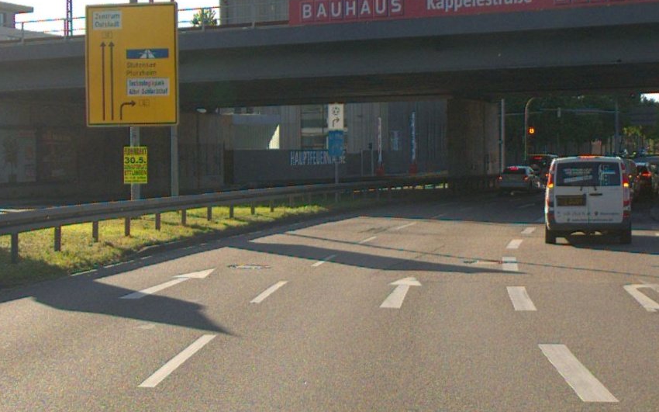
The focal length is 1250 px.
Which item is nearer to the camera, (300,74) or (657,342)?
(657,342)

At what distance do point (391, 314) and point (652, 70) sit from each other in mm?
35215

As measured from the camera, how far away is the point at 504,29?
150 feet

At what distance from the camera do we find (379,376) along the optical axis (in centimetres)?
1016

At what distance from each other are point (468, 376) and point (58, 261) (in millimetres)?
11683

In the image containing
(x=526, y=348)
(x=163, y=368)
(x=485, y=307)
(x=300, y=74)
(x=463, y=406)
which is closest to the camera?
(x=463, y=406)

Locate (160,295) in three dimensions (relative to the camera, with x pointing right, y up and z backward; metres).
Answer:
(-2.22, -1.11, -16.44)

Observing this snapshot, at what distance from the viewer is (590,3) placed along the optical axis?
44.2 meters

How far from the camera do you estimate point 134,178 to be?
242ft

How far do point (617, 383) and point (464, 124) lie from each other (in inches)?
2330

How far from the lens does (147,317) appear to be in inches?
548

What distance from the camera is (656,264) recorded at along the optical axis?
23449 mm

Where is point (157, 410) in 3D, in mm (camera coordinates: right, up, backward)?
(-1153, -1303, -8423)

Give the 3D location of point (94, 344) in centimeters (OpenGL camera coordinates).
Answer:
(-217, -122, -1160)

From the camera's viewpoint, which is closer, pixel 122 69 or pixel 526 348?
pixel 526 348

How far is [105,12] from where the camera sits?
3222 centimetres

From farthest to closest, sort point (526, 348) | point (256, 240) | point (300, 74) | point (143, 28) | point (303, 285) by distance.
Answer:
point (300, 74) > point (143, 28) > point (256, 240) > point (303, 285) > point (526, 348)

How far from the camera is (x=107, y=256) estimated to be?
21.5m

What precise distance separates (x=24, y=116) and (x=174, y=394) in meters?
56.0

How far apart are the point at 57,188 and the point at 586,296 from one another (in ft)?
170

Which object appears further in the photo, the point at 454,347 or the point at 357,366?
the point at 454,347

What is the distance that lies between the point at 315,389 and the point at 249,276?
10.2 m

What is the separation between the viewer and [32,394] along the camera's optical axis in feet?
29.7
